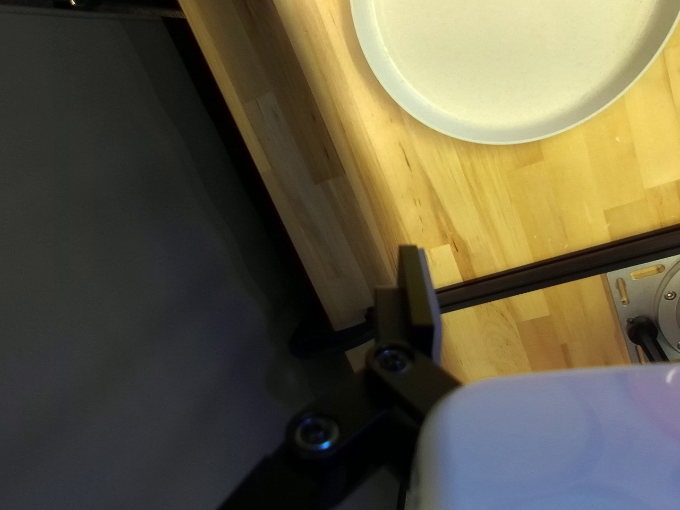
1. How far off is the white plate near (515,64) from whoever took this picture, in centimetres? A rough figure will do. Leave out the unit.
42
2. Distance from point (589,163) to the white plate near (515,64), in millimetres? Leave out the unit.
107
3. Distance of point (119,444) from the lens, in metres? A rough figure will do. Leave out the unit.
0.37
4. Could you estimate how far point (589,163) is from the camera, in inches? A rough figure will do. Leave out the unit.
17
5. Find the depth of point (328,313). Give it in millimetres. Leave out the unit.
553
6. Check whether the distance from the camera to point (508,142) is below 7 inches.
No.
